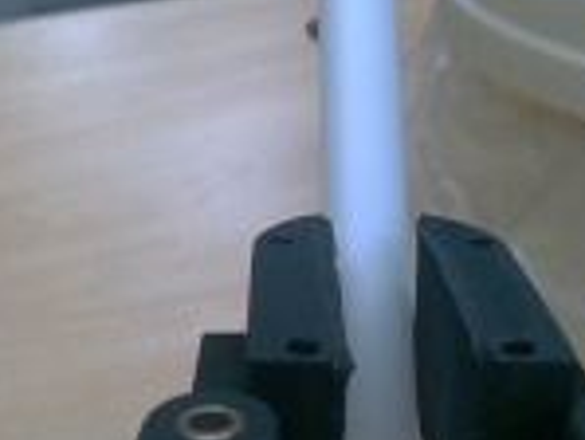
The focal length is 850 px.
**Find the depth of the rod at 363,104.**
0.120 meters

**Find the depth of the surface at 433,257.**
0.095 meters

**Find the depth of the surface at 308,257.**
0.097 meters

**Find the depth of the surface at 453,210.**
0.245 meters

